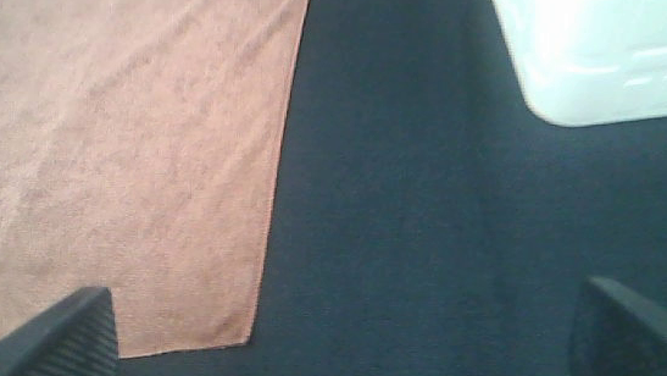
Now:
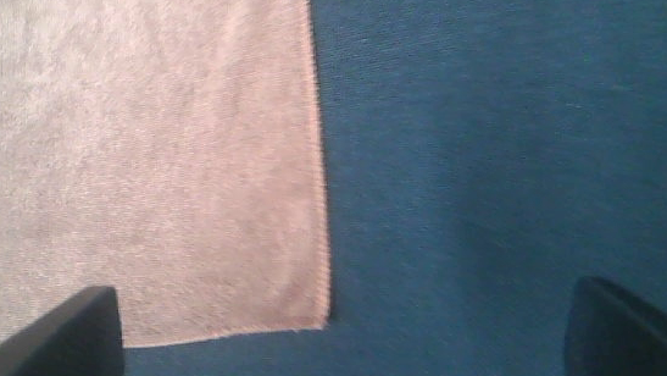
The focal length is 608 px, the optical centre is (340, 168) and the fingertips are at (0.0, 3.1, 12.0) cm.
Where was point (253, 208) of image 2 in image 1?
[211, 269]
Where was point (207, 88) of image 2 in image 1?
[201, 196]
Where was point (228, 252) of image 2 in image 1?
[185, 296]
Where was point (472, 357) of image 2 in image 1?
[338, 371]
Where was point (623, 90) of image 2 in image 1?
[444, 226]
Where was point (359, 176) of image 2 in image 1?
[288, 257]
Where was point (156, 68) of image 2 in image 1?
[169, 181]
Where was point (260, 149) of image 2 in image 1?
[227, 234]
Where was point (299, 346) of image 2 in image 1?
[220, 364]
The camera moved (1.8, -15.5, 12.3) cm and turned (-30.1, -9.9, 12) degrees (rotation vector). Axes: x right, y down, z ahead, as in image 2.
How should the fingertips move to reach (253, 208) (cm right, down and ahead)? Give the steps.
In image 1: (211, 269)
Lens distortion: small
Without the rotation = (211, 269) rotated by (30.1, 9.9, -12) degrees = (306, -44)
Disparity in y = -44 − 208 = -252 px
Pixels from centre = -44 − 168 = -212 px
Depth = (focal length × move down − pixels from centre × move ahead) ÷ disparity = (608 × (-15.5) − (-212) × 12.3) ÷ (-252) = (-9424 − (-2607.6)) ÷ (-252) = -6816.4 ÷ (-252) = 27.0 cm
Right of the camera = (x − centre x) × depth ÷ focal length = (253 − 340) × 27.0 ÷ 608 = -3.9 cm
Down from the camera = (y − centre y) × depth ÷ focal length = (208 − 168) × 27.0 ÷ 608 = 1.8 cm
From the fingertips = (right, down, depth) − fingertips = (-3.9, 1.8, 27.0) − (0.0, 3.1, 12.0) = (-3.9, -1.3, 15.0) cm
If I closed now, would that point be between the fingertips? no
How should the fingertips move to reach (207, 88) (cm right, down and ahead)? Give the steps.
In image 1: (201, 196)
Lens distortion: small
Without the rotation = (201, 196) rotated by (30.1, 9.9, -12) degrees = (274, -121)
Disparity in y = -121 − 88 = -209 px
Pixels from centre = -121 − 168 = -289 px
Depth = (focal length × move down − pixels from centre × move ahead) ÷ disparity = (608 × (-15.5) − (-289) × 12.3) ÷ (-209) = (-9424 − (-3554.7)) ÷ (-209) = -5869.3 ÷ (-209) = 28.1 cm
Right of the camera = (x − centre x) × depth ÷ focal length = (207 − 340) × 28.1 ÷ 608 = -6.1 cm
Down from the camera = (y − centre y) × depth ÷ focal length = (88 − 168) × 28.1 ÷ 608 = -3.7 cm
From the fingertips = (right, down, depth) − fingertips = (-6.1, -3.7, 28.1) − (0.0, 3.1, 12.0) = (-6.1, -6.8, 16.1) cm
If I closed now, would that point be between the fingertips? no
